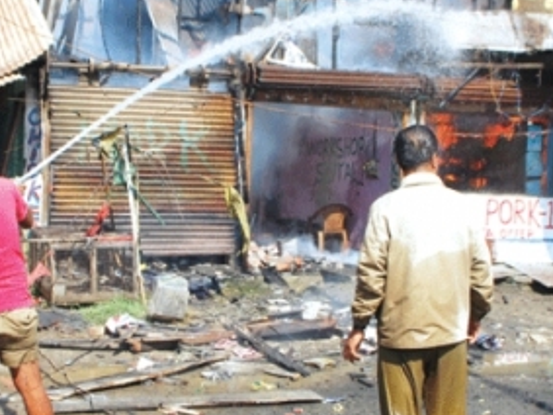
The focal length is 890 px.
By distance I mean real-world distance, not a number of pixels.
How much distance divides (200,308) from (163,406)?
3968 millimetres

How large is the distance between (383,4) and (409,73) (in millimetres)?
1720

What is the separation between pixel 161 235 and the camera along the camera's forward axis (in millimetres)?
12649

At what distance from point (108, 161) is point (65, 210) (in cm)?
87

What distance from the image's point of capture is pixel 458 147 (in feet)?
49.8

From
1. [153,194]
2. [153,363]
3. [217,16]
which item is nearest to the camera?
[153,363]

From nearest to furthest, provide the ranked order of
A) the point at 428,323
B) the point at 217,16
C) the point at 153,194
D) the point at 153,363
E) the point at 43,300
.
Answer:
1. the point at 428,323
2. the point at 153,363
3. the point at 43,300
4. the point at 153,194
5. the point at 217,16

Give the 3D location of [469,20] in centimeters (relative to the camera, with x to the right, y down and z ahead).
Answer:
(309, -299, 1395)

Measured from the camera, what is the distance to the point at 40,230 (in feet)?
33.4

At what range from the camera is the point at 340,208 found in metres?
14.8

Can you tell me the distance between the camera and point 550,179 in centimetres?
1462

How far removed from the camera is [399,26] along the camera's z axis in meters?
14.1

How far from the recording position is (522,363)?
28.3 ft

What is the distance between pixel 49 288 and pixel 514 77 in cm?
818

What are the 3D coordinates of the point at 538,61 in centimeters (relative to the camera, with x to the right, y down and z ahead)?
(416, -231, 1380)

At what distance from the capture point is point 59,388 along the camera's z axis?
6896 millimetres

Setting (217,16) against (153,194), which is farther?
(217,16)

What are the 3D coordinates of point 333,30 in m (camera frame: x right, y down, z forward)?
(0.90, -2.80, 13.97)

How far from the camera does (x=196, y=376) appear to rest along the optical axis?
7.60 m

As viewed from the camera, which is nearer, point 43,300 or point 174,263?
point 43,300

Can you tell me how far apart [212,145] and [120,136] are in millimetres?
1810

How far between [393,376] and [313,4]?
11.4 m

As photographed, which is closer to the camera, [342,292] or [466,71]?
[342,292]
